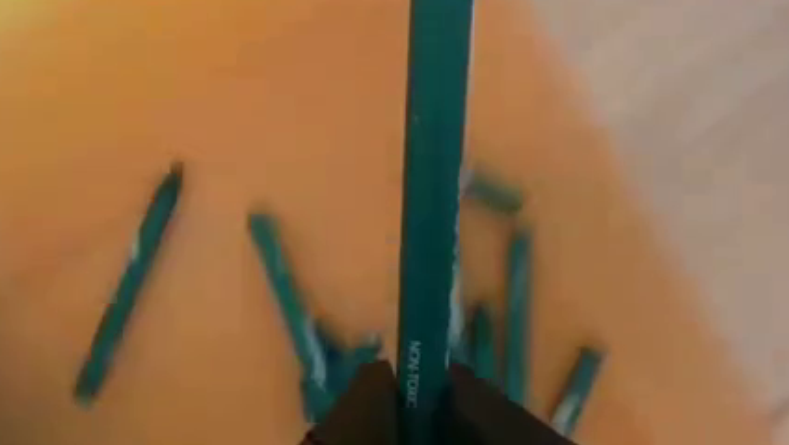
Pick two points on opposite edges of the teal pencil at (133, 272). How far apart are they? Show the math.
True size ≈ 9.2 cm
Endpoints: (81, 403), (179, 162)
Size in the image = √((179 − 81)² + (403 − 162)²) = 260 px
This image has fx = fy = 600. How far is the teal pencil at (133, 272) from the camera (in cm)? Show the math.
Depth = focal length × true size / size in the image = 600 × 9.2 / 260 = 21.2 cm
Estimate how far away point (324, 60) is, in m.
0.206
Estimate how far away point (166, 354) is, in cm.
21.3
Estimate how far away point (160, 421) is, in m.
0.214
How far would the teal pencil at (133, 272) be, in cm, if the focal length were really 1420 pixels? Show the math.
Depth = focal length × true size / size in the image = 1420 × 9.2 / 260 = 50.2 cm
